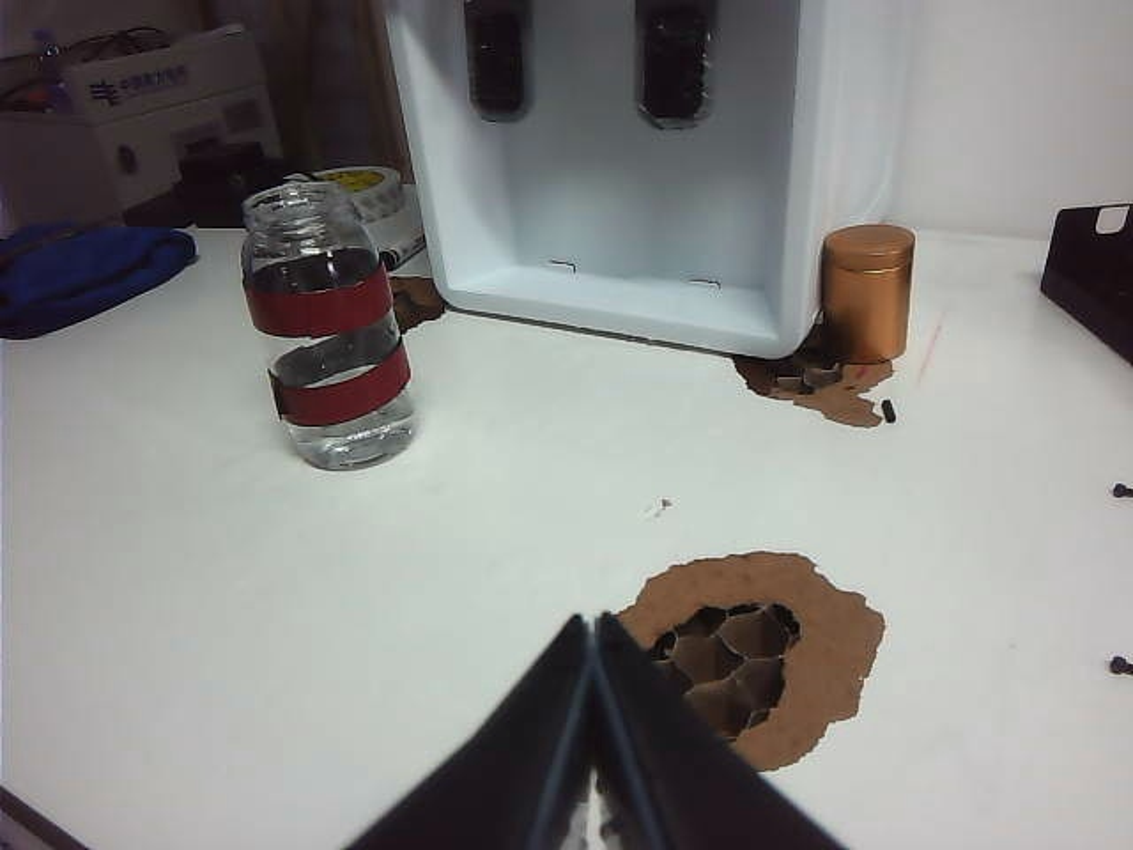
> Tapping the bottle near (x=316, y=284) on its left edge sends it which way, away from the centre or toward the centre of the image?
toward the centre
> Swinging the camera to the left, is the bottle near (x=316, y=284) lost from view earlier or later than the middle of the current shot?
later
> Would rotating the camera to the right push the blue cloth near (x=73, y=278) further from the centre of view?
yes
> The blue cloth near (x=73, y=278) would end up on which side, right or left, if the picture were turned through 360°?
left
